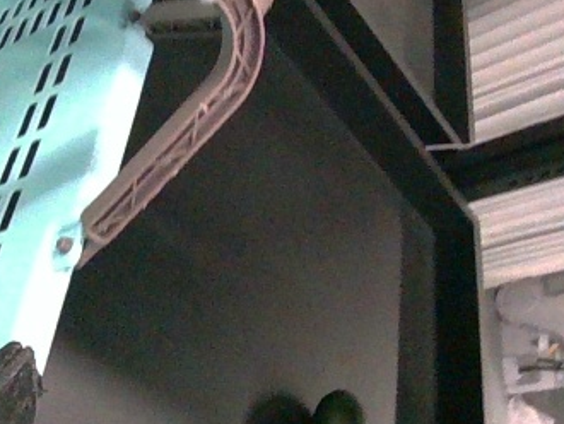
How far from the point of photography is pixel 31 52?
376mm

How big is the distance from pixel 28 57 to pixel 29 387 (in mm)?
322

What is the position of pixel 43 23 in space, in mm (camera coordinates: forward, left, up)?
(391, 139, 110)

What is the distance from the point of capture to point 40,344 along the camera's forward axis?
9.84 inches

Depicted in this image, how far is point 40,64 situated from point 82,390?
0.249 metres

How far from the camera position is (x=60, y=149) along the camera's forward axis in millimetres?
297

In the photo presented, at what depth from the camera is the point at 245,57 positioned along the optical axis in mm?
256

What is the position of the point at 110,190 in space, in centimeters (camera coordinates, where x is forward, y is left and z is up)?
(26.4, 6.7, 0.8)

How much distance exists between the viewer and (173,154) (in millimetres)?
263

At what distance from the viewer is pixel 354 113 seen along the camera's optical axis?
37.07 inches

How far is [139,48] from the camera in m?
0.324

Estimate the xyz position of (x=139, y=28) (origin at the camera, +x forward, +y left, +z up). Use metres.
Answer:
(0.329, 0.070, 0.089)

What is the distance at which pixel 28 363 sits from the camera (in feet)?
0.305

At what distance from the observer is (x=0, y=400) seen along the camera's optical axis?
86 millimetres
